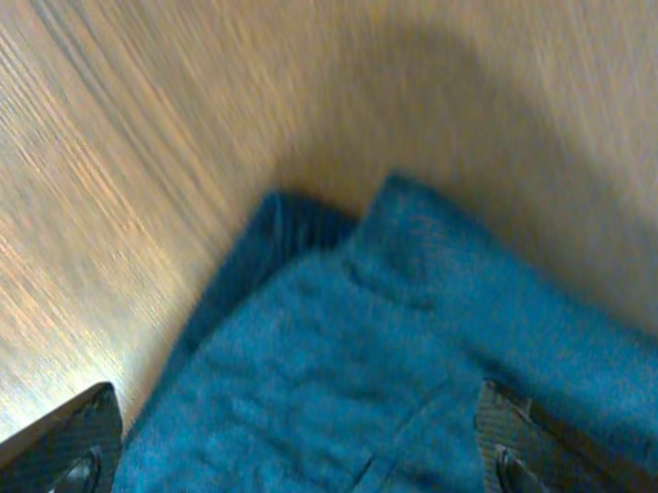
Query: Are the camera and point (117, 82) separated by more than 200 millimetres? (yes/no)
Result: No
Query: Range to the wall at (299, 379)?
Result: There isn't a wall in this view.
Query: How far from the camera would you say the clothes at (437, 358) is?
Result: Looks like 226 millimetres.
